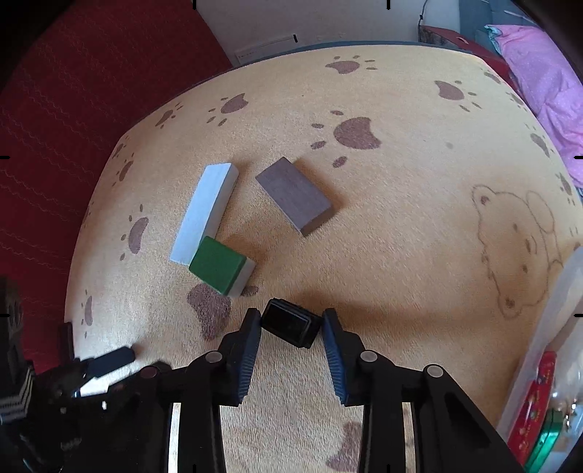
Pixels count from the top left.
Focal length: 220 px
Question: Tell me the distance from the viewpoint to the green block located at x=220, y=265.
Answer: Approximately 140mm.

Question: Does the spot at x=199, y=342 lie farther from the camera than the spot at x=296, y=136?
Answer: no

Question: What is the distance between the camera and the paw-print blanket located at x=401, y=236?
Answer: About 130mm.

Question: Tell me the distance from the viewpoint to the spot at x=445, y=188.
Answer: I'd say 128mm.

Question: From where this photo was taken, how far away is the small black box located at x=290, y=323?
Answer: I'd estimate 110mm.

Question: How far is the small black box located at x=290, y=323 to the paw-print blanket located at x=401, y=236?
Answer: About 86mm, straight-line.

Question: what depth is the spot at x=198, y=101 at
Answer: I'd estimate 266mm.

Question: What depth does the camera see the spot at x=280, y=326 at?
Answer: The camera is 112mm from the spot at x=280, y=326.

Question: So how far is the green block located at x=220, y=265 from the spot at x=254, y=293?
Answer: Close to 29mm.

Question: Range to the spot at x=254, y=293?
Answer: The spot at x=254, y=293 sits about 148mm away.

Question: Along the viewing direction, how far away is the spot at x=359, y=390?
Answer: 63mm.

